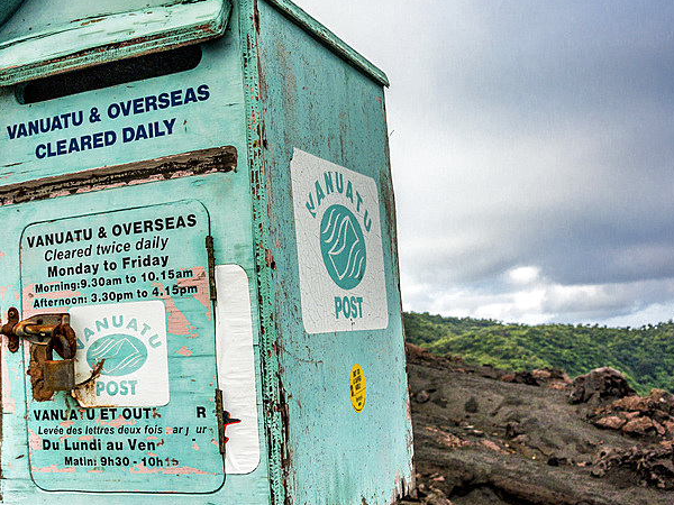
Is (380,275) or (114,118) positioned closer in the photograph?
(114,118)

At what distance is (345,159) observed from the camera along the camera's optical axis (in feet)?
9.38

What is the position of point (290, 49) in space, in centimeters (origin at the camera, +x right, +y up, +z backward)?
(-15, 63, -247)

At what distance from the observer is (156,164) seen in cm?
227

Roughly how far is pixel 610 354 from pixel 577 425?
13.7 meters

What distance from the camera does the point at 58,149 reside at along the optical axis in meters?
2.41

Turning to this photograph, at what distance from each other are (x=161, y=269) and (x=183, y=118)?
44 cm

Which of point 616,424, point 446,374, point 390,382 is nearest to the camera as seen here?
point 390,382

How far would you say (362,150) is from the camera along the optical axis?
306cm

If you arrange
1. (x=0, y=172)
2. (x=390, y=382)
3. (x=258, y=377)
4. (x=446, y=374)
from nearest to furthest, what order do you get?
(x=258, y=377), (x=0, y=172), (x=390, y=382), (x=446, y=374)

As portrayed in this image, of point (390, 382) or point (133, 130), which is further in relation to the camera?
point (390, 382)

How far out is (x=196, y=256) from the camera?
2188 millimetres

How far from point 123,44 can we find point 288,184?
2.08 feet

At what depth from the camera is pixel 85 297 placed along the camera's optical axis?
234cm

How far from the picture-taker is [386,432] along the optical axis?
2.97m

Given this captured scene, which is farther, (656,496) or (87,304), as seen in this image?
(656,496)

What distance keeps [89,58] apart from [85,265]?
62 centimetres

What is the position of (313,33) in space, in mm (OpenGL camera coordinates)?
(-79, 734, -2648)

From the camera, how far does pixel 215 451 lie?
2149 mm

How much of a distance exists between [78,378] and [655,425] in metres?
8.00

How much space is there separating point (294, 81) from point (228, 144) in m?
0.41

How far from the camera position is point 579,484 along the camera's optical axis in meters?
7.87

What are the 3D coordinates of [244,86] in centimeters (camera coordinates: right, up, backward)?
(-26, 46, -219)
